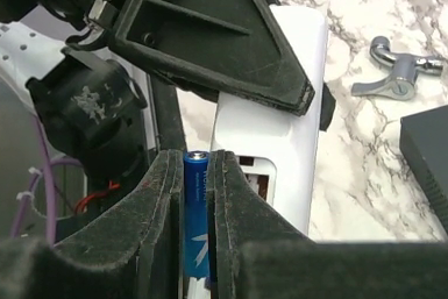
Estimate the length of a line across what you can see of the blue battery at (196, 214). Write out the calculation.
Actual span ≈ 3.9 cm
Opposite edges: (196, 151), (196, 277)
Span in pixels = 277 − 151 = 126 px
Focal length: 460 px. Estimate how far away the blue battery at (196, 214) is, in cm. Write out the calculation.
Depth = focal length × actual span / span in pixels = 460 × 3.9 / 126 = 14.2 cm
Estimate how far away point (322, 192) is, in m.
0.43
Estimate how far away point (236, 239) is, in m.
0.08
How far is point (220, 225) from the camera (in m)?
0.09
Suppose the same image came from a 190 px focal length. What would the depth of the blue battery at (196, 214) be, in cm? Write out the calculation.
Depth = focal length × actual span / span in pixels = 190 × 3.9 / 126 = 5.9 cm
